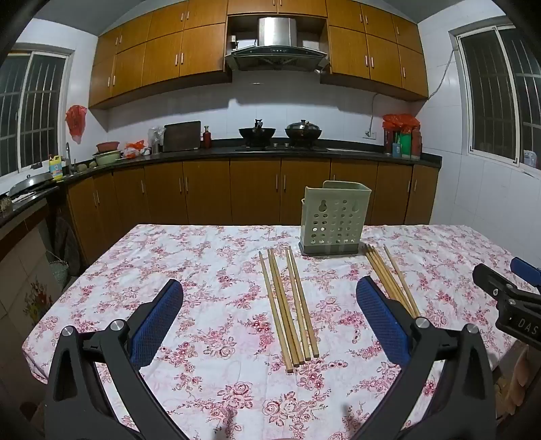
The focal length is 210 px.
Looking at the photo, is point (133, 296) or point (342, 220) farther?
point (342, 220)

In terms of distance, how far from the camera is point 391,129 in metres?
1.778

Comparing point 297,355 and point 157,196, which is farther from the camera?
point 157,196

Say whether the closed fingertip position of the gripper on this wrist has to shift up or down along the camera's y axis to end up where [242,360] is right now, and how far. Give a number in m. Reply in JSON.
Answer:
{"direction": "down", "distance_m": 0.130}

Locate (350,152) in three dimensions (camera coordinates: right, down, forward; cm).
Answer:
(67.2, -55.8, 158.8)

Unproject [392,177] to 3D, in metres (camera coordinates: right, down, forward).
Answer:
(1.052, -0.365, 1.542)

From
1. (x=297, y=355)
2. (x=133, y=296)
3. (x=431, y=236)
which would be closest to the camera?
(x=297, y=355)

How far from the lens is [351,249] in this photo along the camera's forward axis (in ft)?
1.422

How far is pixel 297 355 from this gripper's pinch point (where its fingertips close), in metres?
0.154

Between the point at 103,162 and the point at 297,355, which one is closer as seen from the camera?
the point at 297,355

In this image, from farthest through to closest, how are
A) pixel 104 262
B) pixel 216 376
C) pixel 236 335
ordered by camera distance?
pixel 104 262 > pixel 236 335 > pixel 216 376

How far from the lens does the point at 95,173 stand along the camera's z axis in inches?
50.30

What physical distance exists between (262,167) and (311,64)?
1.144 m

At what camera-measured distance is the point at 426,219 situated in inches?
66.36

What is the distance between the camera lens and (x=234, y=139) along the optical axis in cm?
197.2

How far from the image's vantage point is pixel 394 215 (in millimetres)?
1671

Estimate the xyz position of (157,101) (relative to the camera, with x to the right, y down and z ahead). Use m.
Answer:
(-1.242, -1.304, 1.790)

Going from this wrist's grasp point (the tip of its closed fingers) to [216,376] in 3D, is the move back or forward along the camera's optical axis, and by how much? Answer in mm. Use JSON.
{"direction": "forward", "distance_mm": 48}

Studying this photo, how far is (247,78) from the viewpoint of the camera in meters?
1.751

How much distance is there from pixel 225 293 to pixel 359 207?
29.9 cm

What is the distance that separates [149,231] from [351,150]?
2.050 m

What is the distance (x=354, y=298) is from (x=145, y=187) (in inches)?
70.45

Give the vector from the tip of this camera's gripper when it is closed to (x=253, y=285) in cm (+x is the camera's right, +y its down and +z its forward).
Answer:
(-2.7, 7.5, 21.0)

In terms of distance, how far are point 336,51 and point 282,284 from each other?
1.964 m

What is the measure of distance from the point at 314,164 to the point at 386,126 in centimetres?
110.9

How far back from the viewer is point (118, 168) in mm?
1485

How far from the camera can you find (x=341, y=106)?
6.071 feet
